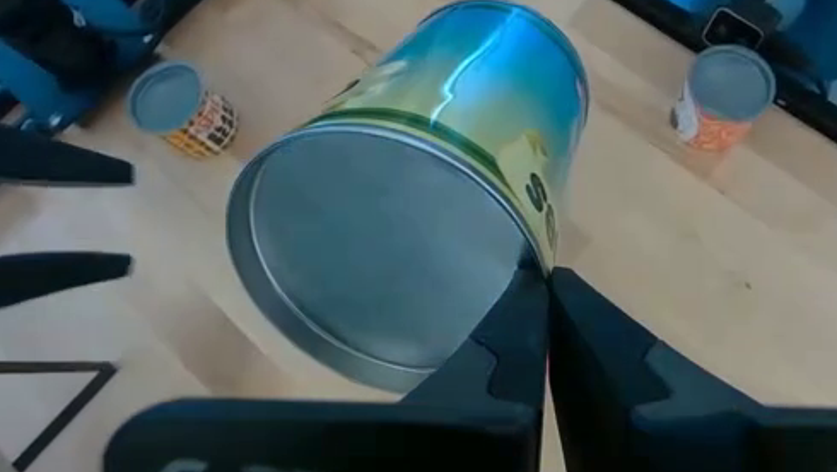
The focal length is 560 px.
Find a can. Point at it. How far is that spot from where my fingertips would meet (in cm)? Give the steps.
Where the fingertips would meet: at (541, 292), depth ~ 11.0 cm
Can: at (395, 204), depth ~ 11.5 cm
Forward = object depth - fingertip depth = 11.5 - 11.0 = 0.5 cm
Right of the fingertips ~ -3.0 cm
Down from the fingertips ~ -1.7 cm
Distance = sqrt(forward**2 + right**2 + down**2) = sqrt(0.5**2 + (-3.0)**2 + (-1.7)**2) = 3.5 cm
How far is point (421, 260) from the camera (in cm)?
12.1
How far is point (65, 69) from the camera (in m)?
0.48
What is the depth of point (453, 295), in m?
0.12
